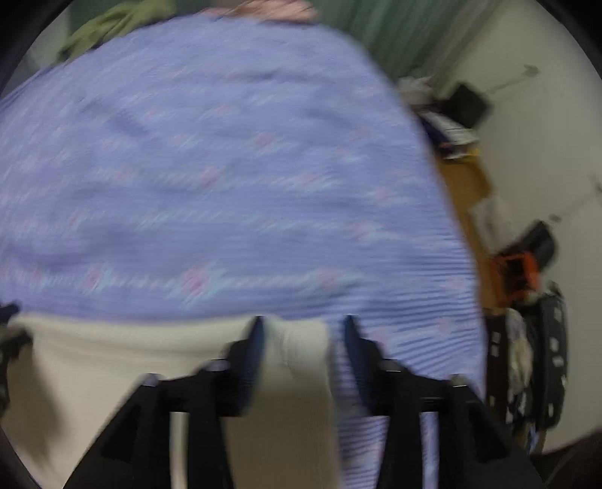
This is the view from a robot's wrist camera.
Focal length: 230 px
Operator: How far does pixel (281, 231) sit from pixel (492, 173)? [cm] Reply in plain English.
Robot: I'd say 196.8 cm.
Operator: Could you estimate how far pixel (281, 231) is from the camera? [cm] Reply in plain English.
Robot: The depth is 17.6 cm.
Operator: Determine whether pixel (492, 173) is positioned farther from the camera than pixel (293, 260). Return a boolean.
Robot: True
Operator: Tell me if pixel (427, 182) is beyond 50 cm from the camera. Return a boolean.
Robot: False
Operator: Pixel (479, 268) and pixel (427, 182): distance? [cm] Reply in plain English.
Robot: approx 109.7 cm
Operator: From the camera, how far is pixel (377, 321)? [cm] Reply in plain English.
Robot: I'd estimate 17.2 cm.
